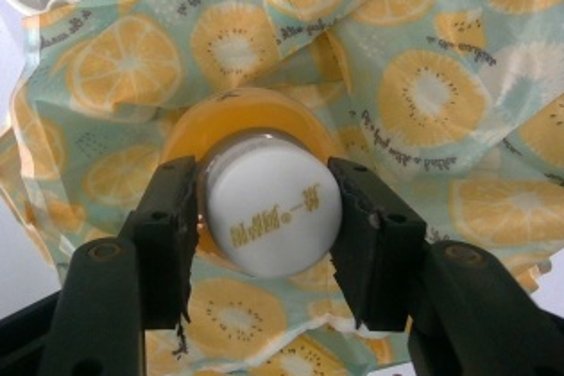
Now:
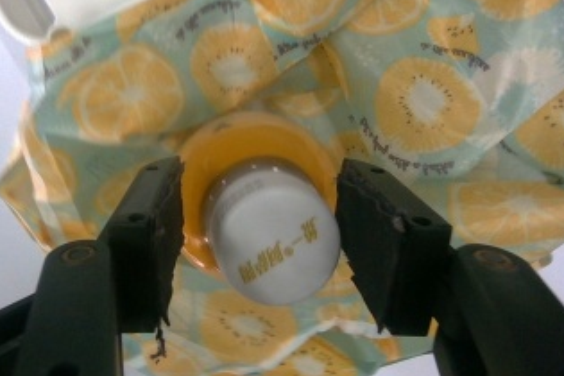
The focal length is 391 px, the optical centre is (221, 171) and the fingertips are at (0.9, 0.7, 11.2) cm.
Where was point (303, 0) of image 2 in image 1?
out of view
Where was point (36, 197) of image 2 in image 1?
[23, 173]
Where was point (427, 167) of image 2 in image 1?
[428, 162]
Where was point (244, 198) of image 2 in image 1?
[240, 162]
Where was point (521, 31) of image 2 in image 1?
[530, 25]
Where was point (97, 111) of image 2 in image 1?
[91, 79]
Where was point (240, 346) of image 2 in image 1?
[227, 340]
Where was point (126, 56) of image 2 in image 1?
[125, 25]
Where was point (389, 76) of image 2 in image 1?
[393, 67]
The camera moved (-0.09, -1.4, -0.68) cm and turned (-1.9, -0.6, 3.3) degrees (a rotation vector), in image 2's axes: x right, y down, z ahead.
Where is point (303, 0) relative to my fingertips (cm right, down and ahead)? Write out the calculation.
In image 1: out of view, so can't triangulate
Depth by eye ≈ 17.9 cm
Right of the camera = (x - centre x) * depth / focal length = (303 - 221) * 17.9 / 391 = 3.8 cm
Down from the camera = (y - centre y) * depth / focal length = (0 - 171) * 17.9 / 391 = -7.8 cm
Offset = (right, down, depth) - fingertips = (3.8, -7.8, 17.9) - (0.9, 0.7, 11.2) = (2.9, -8.5, 6.7) cm
Between the fingers? no
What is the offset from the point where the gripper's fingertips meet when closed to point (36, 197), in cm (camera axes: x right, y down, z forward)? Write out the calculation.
In image 1: (23, 173)
Lens distortion: small
Without the rotation = (23, 173) rotated by (1.9, 0.6, -3.3) degrees = (28, 171)
Shift in y = 171 - 197 = -26 px
Pixels from centre = 171 - 171 = 0 px
Depth = (focal length * move down - pixels from centre * move ahead) / shift = (391 * (-1.4) - 0 * (-0.68)) / (-26) = (-547.4 - 0) / (-26) = -547.4 / (-26) = 21.1 cm
Right of the camera = (x - centre x) * depth / focal length = (36 - 221) * 21.1 / 391 = -10.0 cm
Down from the camera = (y - centre y) * depth / focal length = (197 - 171) * 21.1 / 391 = 1.4 cm
Offset = (right, down, depth) - fingertips = (-10.0, 1.4, 21.1) - (0.9, 0.7, 11.2) = (-10.9, 0.7, 9.9) cm
Between the fingers? no
